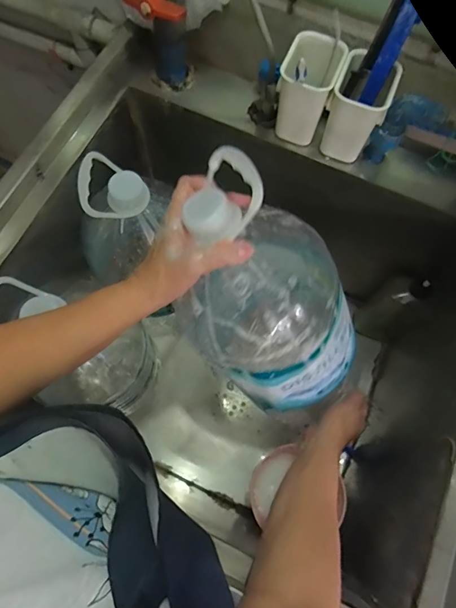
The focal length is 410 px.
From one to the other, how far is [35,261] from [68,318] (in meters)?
0.29

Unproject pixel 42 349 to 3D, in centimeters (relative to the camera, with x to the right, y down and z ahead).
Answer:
(-16.2, 4.0, 35.4)

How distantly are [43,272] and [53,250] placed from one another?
38 mm

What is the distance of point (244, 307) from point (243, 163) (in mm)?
131

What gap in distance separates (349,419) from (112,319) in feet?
1.13

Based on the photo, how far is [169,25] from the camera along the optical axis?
0.56 m

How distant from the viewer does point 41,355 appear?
354 mm

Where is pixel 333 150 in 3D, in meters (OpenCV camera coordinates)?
(0.152, -0.221, 0.585)

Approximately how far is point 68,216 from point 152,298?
33.7 cm

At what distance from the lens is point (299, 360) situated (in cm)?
44.5

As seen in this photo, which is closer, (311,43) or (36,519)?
(36,519)

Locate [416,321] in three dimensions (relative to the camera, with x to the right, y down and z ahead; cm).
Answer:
(37.9, 3.6, 81.6)

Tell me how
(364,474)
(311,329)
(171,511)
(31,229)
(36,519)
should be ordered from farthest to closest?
(364,474) → (31,229) → (311,329) → (171,511) → (36,519)

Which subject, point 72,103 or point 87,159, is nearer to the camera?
point 87,159

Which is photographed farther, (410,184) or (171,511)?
(410,184)

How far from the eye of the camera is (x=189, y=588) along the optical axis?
0.25m

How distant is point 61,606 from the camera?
0.20 m

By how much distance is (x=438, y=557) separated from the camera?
0.44m

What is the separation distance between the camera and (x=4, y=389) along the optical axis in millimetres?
338

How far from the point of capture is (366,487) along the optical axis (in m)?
0.75

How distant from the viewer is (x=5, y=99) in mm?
1294

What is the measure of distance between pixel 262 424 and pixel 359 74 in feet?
2.12

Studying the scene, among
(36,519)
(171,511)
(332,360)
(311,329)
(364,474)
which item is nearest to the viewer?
(36,519)
